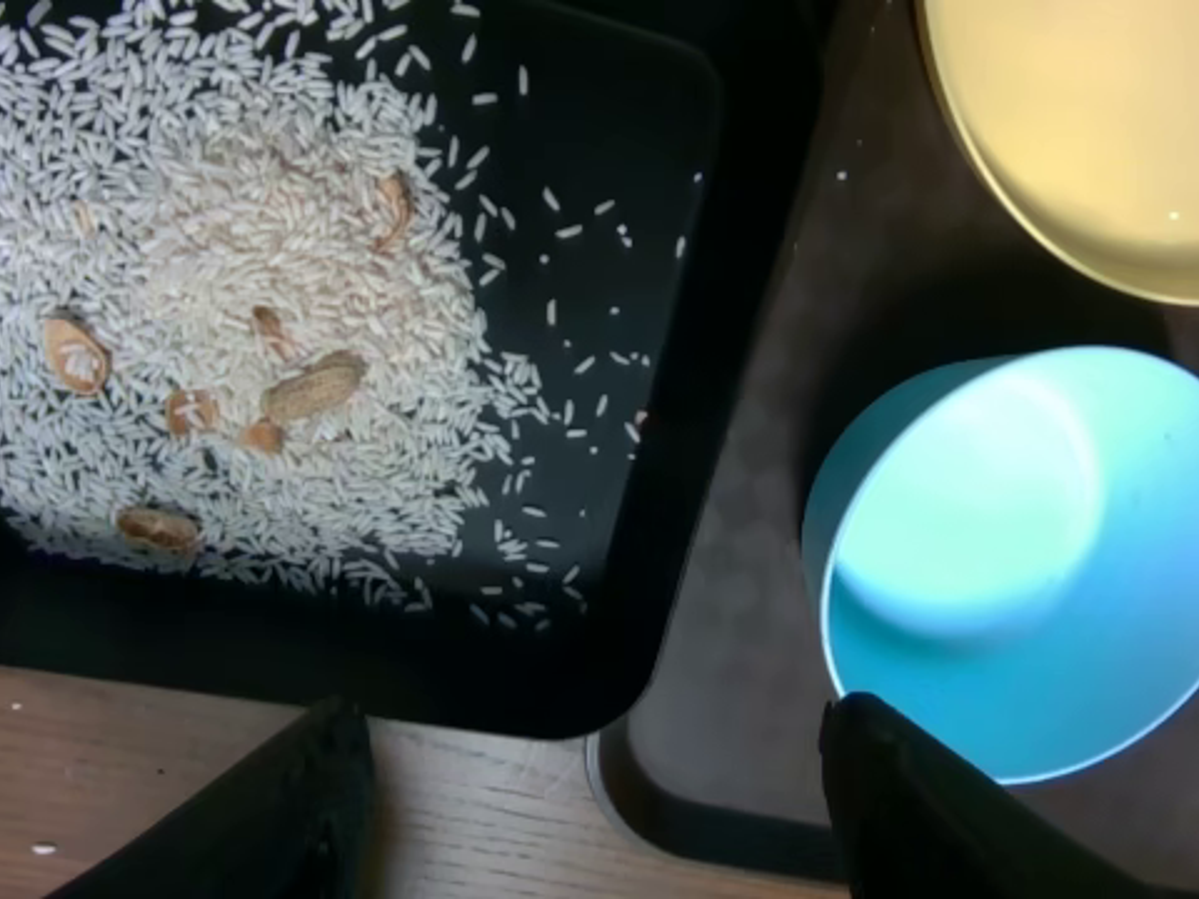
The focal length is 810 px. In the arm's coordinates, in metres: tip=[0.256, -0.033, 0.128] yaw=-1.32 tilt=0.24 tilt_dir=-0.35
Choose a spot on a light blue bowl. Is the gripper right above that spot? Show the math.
Light blue bowl: pixel (1037, 525)
Where the gripper would land: (519, 448)
Error right in the picture ≈ 0.158 m
Error up in the picture ≈ -0.026 m
Picture right, in the arm's axes = (cos(yaw), sin(yaw)) = (cos(-1.32), sin(-1.32)) = (0.248, -0.969)
Picture up, in the arm's axes = (-sin(yaw), cos(yaw)) = (0.969, 0.248)
Move = error right * picture right + error up * picture up = 0.158 * (0.248, -0.969) + (-0.026) * (0.969, 0.248) = (0.014, -0.160) m
Goal = tip + move = (0.256, -0.033) + (0.014, -0.160) = (0.270, -0.193) m
Length of the move = sqrt(0.014^2 + (-0.160)^2) = 0.161 m
Lined up (within 0.02 m)? 0.161 >= 0.02, so no
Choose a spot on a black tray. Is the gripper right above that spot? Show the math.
Black tray: pixel (675, 83)
Where the gripper would land: (519, 448)
Error right in the picture ≈ 0.040 m
Error up in the picture ≈ 0.095 m
Picture right, in the arm's axes = (cos(yaw), sin(yaw)) = (cos(-1.32), sin(-1.32)) = (0.248, -0.969)
Picture up, in the arm's axes = (-sin(yaw), cos(yaw)) = (0.969, 0.248)
Move = error right * picture right + error up * picture up = 0.040 * (0.248, -0.969) + 0.095 * (0.969, 0.248) = (0.102, -0.015) m
Goal = tip + move = (0.256, -0.033) + (0.102, -0.015) = (0.358, -0.048) m
Length of the move = sqrt(0.102^2 + (-0.015)^2) = 0.103 m
Lined up (within 0.02 m)? 0.103 >= 0.02, so no
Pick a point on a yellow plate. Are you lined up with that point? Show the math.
Yellow plate: pixel (1170, 121)
Where the gripper would land: (519, 448)
Error right in the picture ≈ 0.178 m
Error up in the picture ≈ 0.091 m
Picture right, in the arm's axes = (cos(yaw), sin(yaw)) = (cos(-1.32), sin(-1.32)) = (0.248, -0.969)
Picture up, in the arm's axes = (-sin(yaw), cos(yaw)) = (0.969, 0.248)
Move = error right * picture right + error up * picture up = 0.178 * (0.248, -0.969) + 0.091 * (0.969, 0.248) = (0.132, -0.150) m
Goal = tip + move = (0.256, -0.033) + (0.132, -0.150) = (0.388, -0.183) m
Length of the move = sqrt(0.132^2 + (-0.150)^2) = 0.200 m
Lined up (within 0.02 m)? 0.200 >= 0.02, so no
